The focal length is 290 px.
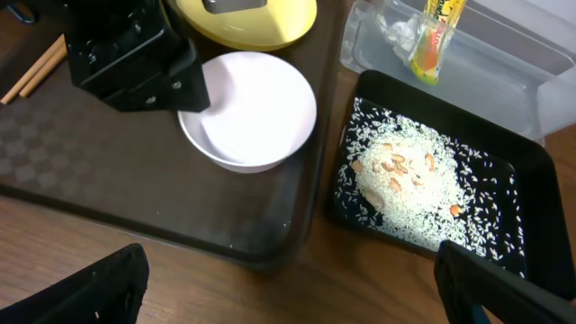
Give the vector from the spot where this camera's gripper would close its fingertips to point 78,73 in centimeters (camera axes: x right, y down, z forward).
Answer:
(-12.0, -8.5, 7.3)

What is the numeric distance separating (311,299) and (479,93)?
15.28 inches

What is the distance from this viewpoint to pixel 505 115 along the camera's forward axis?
0.43 m

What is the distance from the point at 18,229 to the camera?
0.22 m

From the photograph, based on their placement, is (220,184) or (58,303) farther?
(220,184)

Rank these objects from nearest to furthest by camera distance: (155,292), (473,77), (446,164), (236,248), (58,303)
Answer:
(58,303), (155,292), (236,248), (446,164), (473,77)

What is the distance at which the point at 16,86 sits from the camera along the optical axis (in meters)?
0.26

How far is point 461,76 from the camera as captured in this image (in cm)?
43.8

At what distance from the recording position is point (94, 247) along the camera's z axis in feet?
0.75

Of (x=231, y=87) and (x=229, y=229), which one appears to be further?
(x=231, y=87)

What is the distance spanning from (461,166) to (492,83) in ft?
0.61

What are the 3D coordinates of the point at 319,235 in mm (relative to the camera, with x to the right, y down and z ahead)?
(33, 73, 284)

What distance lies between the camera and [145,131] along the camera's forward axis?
0.28m

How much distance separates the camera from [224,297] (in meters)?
0.24

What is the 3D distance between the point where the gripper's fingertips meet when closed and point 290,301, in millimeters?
181

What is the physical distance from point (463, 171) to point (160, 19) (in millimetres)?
367

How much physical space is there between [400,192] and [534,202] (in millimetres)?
177

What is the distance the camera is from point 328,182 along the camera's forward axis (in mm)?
309

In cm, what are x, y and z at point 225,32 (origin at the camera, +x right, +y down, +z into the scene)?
(-7.2, -15.2, 34.8)

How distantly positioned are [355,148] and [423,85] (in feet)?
0.49

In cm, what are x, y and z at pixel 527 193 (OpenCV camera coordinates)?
(30.5, 4.1, 36.3)

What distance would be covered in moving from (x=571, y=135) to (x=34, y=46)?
723 millimetres

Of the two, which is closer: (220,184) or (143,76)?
(143,76)

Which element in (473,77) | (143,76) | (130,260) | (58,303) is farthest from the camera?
(473,77)

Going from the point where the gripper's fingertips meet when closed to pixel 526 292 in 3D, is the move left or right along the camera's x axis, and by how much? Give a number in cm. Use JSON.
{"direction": "right", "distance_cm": 5.2}

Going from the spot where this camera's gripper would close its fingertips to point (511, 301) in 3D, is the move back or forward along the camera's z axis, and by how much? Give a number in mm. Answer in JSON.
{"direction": "back", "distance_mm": 34}

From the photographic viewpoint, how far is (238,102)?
0.987 feet
